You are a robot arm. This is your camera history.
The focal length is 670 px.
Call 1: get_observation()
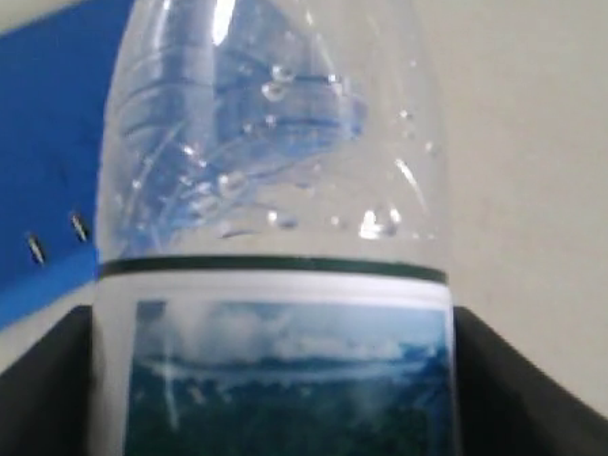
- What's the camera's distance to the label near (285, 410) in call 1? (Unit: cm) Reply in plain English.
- That's 8.2 cm.
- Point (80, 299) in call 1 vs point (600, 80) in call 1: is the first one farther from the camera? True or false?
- false
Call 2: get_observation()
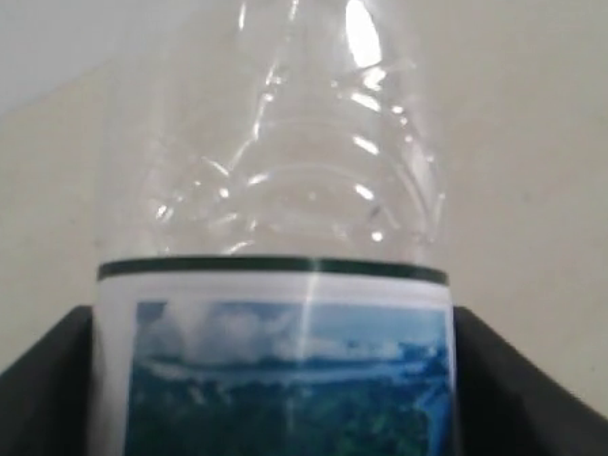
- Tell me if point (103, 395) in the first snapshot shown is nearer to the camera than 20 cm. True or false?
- true
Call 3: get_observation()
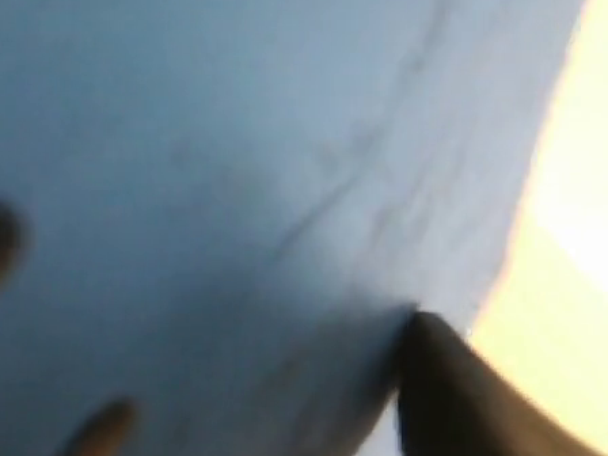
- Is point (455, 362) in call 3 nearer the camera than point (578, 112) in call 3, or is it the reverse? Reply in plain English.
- The nearer one is point (455, 362) in call 3.
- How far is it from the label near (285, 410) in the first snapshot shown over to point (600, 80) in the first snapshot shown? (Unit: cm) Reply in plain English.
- Around 33.8 cm.
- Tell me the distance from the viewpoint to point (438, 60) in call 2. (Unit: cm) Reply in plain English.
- About 44.7 cm.
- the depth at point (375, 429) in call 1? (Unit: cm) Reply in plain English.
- Around 8.5 cm.
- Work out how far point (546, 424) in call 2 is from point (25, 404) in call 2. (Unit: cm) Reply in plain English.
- Best guess: 6.4 cm.
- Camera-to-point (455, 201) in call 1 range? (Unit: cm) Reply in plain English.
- Its depth is about 32.3 cm.
